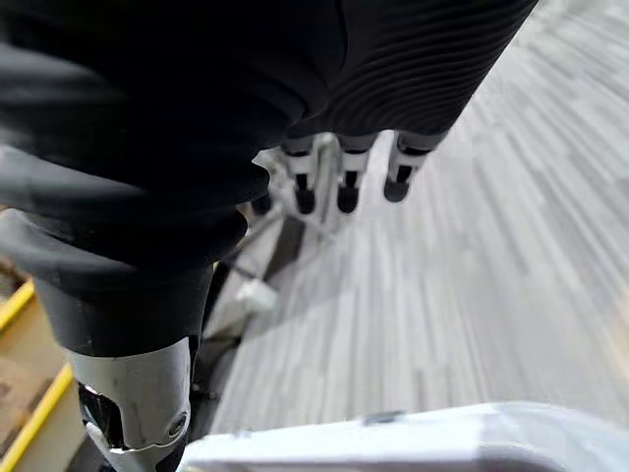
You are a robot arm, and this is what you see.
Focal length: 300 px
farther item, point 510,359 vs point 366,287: point 366,287
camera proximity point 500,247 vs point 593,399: point 593,399
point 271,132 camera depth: 6.6 centimeters
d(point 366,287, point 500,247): 46.1 centimeters
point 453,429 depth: 14.6 centimeters
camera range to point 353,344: 100.6 centimeters
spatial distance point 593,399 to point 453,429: 57.5 centimeters
